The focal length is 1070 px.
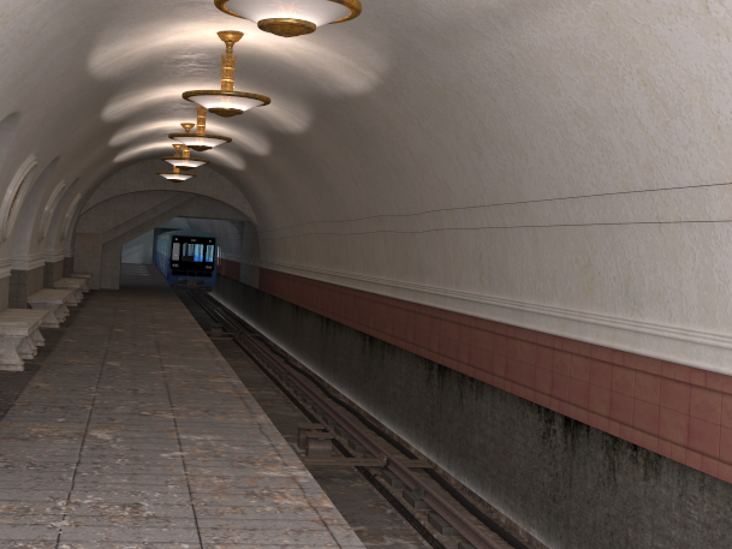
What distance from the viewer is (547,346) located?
32.8ft

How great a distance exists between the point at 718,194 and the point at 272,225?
21920 millimetres

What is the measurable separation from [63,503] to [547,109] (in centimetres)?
491

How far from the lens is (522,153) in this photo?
978cm

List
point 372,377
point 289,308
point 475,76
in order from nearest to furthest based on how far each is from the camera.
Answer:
point 475,76 < point 372,377 < point 289,308

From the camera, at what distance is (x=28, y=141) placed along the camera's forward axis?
12.5 m

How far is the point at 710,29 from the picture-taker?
6.17 metres

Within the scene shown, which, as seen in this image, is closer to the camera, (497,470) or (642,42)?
(642,42)

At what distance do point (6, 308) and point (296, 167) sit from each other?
23.2 ft

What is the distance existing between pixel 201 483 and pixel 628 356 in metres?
3.45

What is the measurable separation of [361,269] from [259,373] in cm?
605

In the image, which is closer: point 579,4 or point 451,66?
point 579,4

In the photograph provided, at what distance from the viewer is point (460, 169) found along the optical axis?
11611mm

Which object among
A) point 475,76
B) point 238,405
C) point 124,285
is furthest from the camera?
point 124,285

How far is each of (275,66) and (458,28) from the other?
199 inches

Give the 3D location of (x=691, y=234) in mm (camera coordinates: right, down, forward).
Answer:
(2191, -273, 7401)

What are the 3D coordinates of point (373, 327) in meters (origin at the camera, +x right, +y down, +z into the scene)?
(0.11, 0.83, 16.93)

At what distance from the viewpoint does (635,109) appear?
7500 millimetres

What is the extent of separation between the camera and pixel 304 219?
22.9 meters

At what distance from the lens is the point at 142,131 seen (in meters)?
21.6

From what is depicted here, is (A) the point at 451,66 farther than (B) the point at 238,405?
No

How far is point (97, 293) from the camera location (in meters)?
29.6

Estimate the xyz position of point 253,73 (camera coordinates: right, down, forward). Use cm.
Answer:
(-154, -275, 1443)
